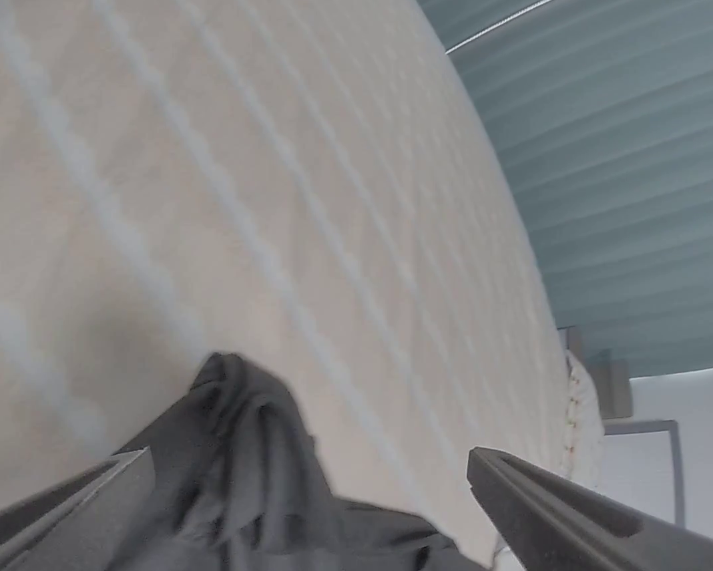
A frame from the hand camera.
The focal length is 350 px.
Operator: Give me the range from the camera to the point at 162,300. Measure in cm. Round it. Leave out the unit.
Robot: 17
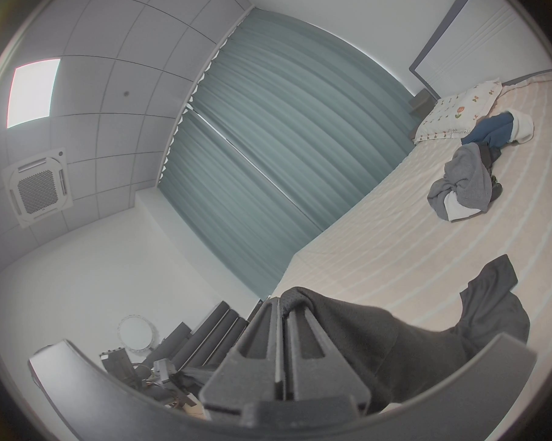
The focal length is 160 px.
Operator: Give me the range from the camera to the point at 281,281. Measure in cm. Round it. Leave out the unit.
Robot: 126
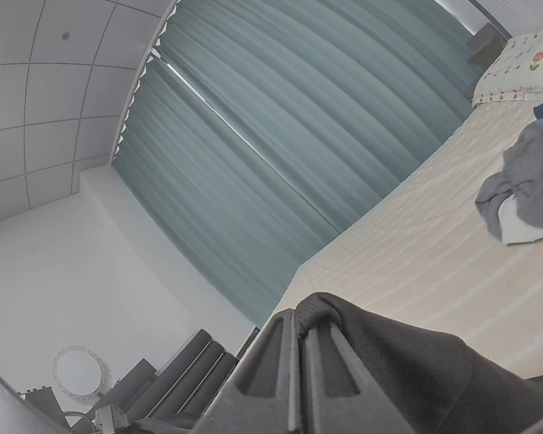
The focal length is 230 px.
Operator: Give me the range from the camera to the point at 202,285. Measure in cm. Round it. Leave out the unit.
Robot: 260
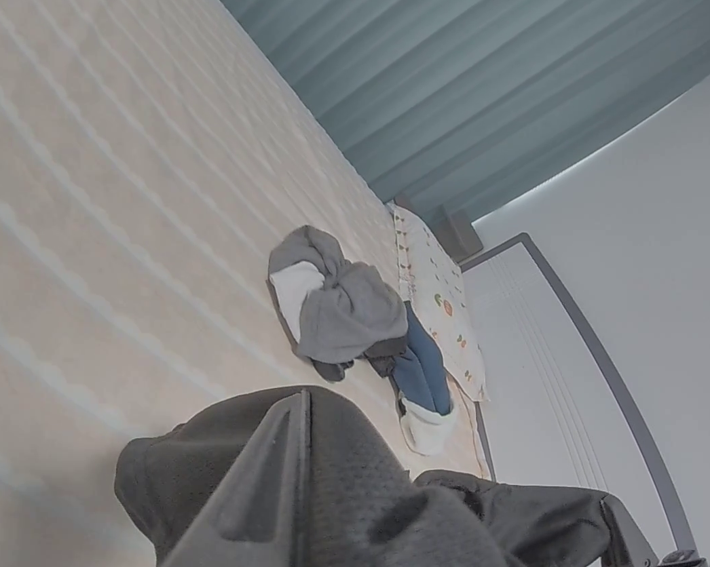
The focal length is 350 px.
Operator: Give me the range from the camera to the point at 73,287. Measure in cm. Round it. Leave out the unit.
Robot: 24
